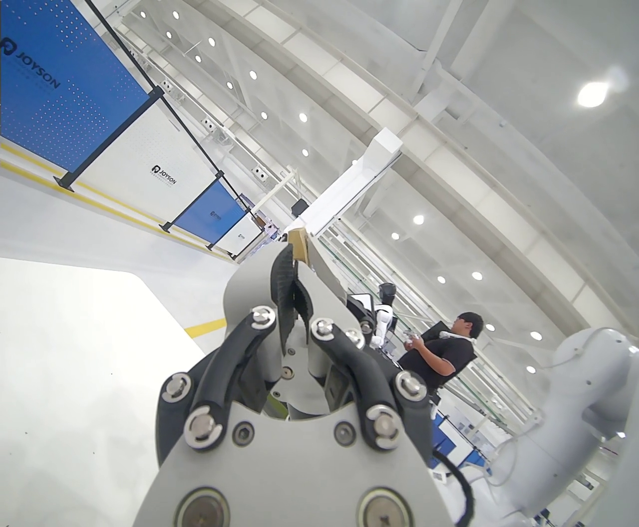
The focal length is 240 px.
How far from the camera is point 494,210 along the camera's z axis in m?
5.527

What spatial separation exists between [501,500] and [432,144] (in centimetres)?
691.1

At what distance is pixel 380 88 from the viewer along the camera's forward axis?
6.004 meters

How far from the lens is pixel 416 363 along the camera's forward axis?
163.2 cm

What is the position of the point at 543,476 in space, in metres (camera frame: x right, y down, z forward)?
(0.524, 0.456, 0.445)

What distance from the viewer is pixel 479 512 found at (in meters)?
0.477

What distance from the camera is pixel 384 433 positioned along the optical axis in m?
0.068

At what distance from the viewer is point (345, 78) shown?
6066mm

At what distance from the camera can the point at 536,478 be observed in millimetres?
448

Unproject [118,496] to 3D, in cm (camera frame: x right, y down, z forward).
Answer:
(-19.9, 24.9, 22.9)

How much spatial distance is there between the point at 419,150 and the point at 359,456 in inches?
275.69

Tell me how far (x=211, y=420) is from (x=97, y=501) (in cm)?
29.8

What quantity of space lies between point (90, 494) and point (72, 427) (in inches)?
2.96

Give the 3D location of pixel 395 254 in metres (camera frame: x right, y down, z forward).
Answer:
(3.137, -0.392, 8.015)

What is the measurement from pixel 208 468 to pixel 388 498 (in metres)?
0.047

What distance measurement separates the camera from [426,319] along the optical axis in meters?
7.209

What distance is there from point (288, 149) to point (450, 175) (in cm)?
500.7

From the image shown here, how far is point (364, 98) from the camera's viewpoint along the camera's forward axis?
19.684ft
